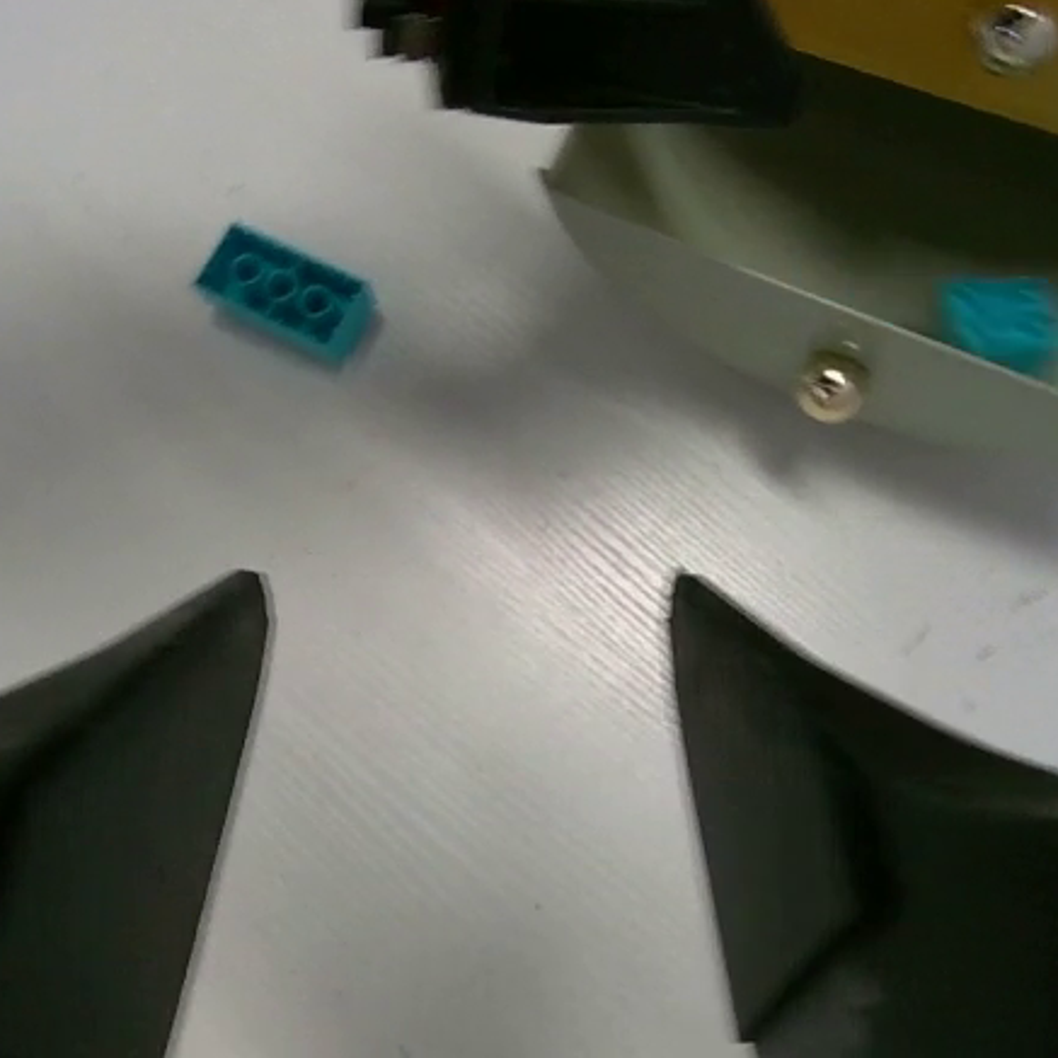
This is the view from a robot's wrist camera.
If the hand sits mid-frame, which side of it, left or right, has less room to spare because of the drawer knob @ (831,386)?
Right.

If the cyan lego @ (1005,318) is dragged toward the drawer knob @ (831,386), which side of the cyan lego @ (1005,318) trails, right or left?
Right.

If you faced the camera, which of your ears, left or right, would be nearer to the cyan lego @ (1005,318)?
Left.

